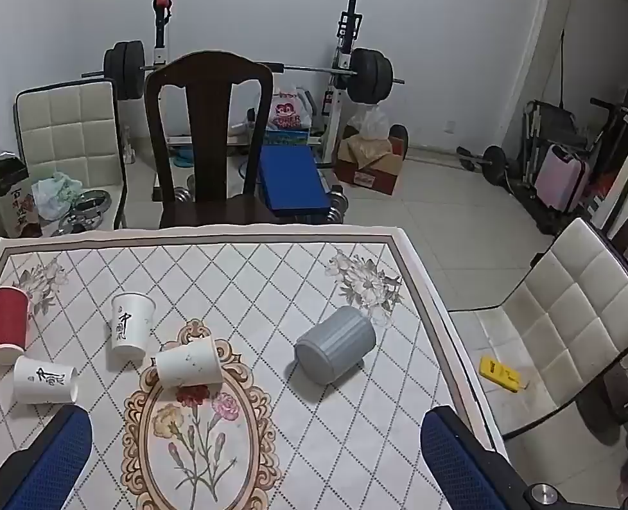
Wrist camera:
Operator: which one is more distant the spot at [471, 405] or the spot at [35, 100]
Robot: The spot at [35, 100]
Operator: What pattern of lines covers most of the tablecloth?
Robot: The tablecloth has a diamond lattice pattern of crossing dotted lines.
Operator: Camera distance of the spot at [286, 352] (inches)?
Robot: 23.7 inches
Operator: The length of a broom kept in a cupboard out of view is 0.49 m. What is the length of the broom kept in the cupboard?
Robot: The broom is 0.49 m long.
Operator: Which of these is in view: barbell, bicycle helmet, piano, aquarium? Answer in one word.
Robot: Barbell
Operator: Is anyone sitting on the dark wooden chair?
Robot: No, the dark wooden chair is empty.
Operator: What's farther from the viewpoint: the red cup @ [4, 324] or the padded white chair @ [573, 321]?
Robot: The padded white chair
